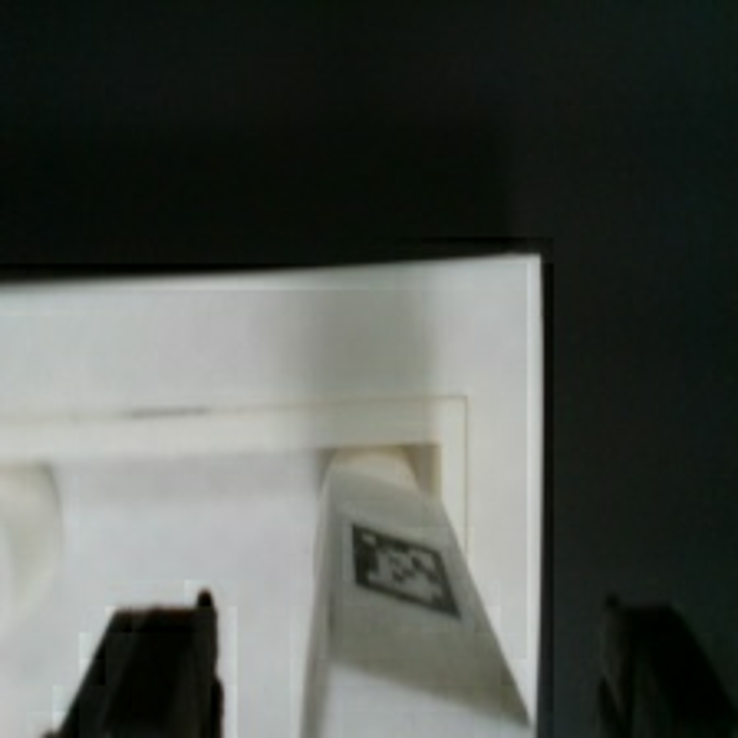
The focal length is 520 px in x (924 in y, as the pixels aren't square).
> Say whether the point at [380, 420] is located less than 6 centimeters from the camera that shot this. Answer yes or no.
no
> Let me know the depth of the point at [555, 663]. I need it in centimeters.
around 17.4 centimeters
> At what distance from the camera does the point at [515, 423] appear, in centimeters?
around 13.9 centimeters
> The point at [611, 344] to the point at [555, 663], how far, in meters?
around 0.062 meters
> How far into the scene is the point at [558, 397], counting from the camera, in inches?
around 6.6 inches
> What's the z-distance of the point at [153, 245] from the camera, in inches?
around 6.3 inches
